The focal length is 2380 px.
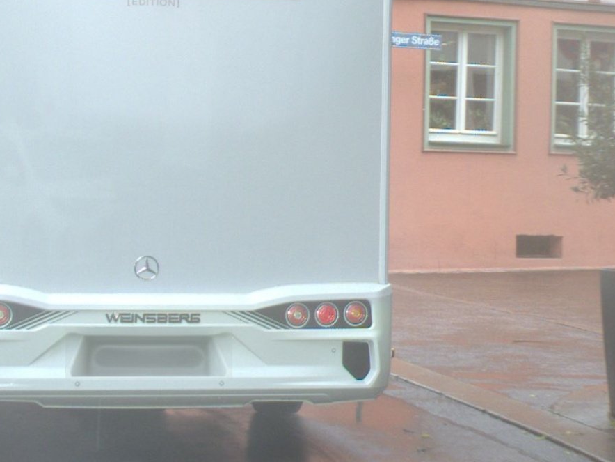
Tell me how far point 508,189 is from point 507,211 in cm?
21

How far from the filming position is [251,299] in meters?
10.4

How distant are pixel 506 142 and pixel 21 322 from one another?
45.9 feet

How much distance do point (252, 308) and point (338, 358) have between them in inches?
17.2

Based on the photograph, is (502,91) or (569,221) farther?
(502,91)

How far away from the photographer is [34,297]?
10.2m

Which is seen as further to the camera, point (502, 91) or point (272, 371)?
point (502, 91)

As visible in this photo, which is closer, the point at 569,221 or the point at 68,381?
the point at 68,381

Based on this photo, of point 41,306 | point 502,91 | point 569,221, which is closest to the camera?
point 41,306

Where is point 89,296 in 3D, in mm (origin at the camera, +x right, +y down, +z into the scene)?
(-933, 277, 10234)

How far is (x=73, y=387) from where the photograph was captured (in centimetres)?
1015

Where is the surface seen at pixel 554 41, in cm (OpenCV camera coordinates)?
(248, -188, 2385)

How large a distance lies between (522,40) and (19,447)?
47.1 feet

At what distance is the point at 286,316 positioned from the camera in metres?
10.3

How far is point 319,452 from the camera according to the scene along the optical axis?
10681 mm

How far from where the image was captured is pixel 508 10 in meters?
23.6

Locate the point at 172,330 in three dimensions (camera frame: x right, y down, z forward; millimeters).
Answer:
(-576, 422, 10238)

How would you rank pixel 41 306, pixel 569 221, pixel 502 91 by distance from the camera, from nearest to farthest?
pixel 41 306, pixel 569 221, pixel 502 91

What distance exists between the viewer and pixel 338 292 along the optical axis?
412 inches

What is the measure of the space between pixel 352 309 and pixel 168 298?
0.81 metres

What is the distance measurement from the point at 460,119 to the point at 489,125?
12.9 inches

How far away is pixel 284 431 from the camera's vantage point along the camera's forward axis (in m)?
10.3

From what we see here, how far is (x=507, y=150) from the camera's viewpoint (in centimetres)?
2362
